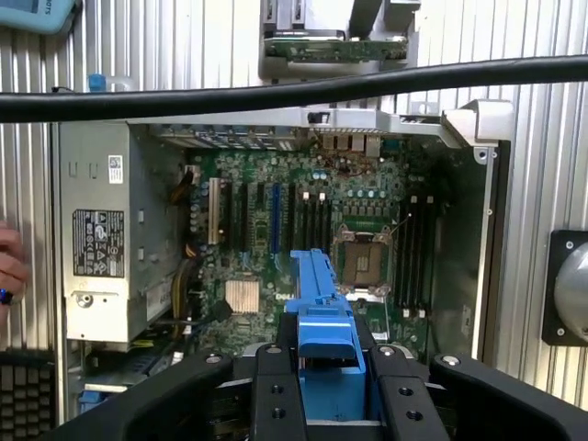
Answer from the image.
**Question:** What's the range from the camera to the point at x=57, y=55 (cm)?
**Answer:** 48.6 cm

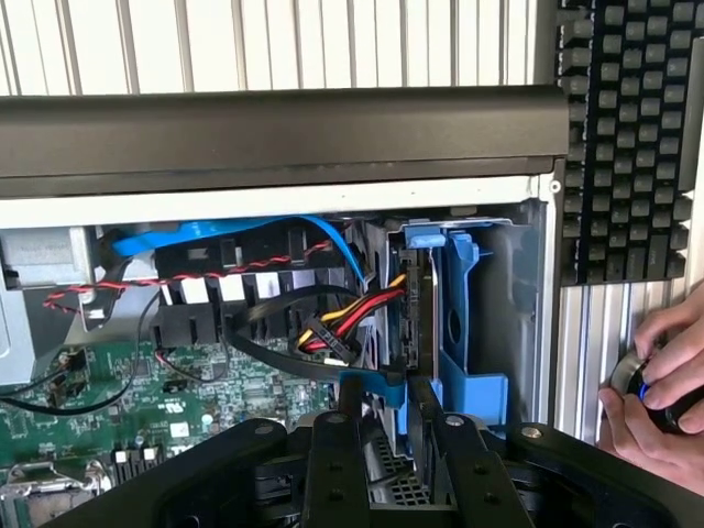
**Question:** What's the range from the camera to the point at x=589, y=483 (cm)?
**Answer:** 8.6 cm

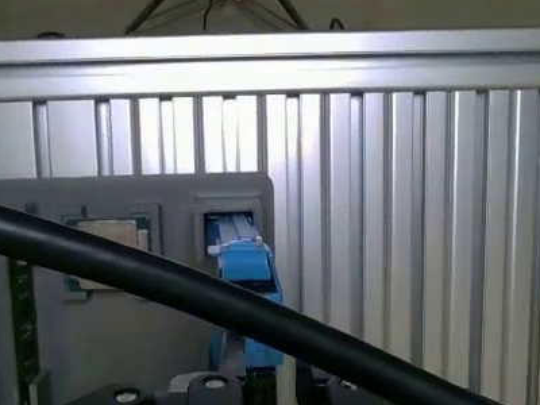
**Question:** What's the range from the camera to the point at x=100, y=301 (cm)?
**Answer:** 33.2 cm

